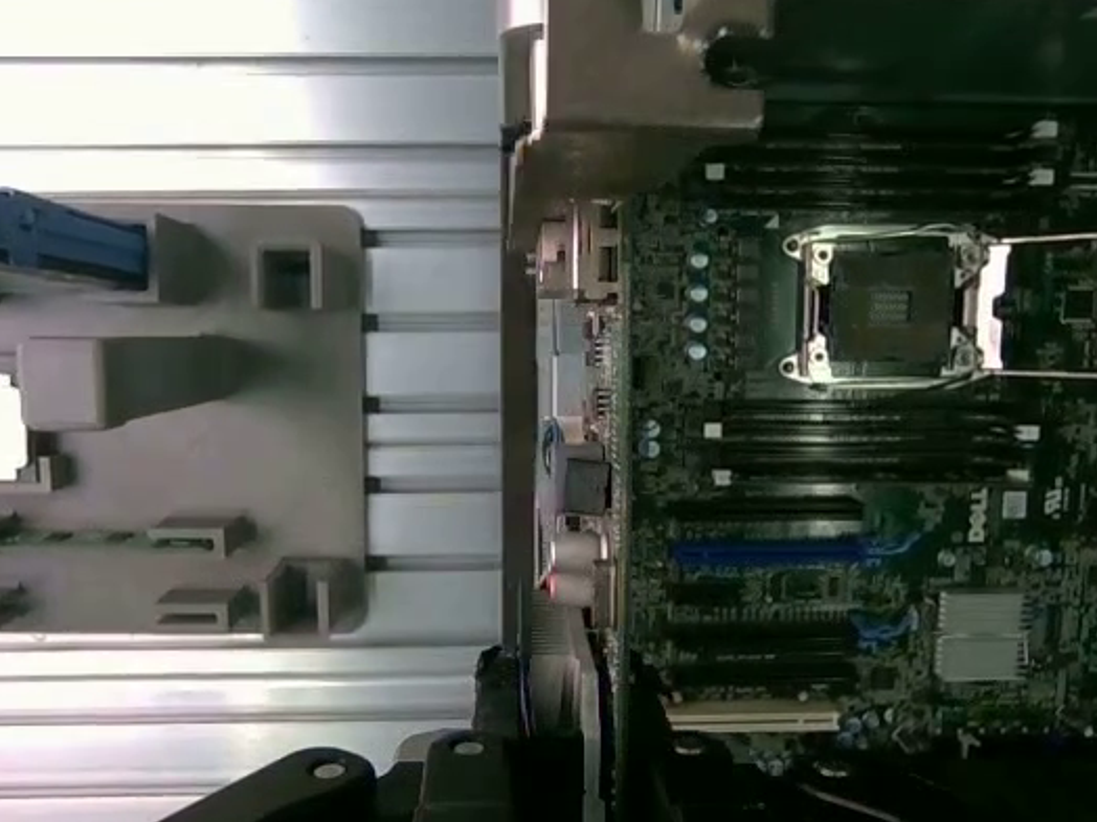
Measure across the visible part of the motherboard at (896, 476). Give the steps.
Actual size ~ 30.2 cm
Edge pixels: (891, 748), (903, 120)
Size in the image = sqrt((903 - 891)**2 + (748 - 120)**2) = 628 px
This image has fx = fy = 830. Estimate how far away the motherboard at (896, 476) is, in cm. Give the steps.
Depth = focal length * actual size / size in the image = 830 * 30.2 / 628 = 39.9 cm
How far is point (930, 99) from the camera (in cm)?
36.6
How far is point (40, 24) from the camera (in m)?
0.38
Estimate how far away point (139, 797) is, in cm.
42.5
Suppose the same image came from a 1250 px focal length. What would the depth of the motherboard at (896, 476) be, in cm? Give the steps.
Depth = focal length * actual size / size in the image = 1250 * 30.2 / 628 = 60.1 cm
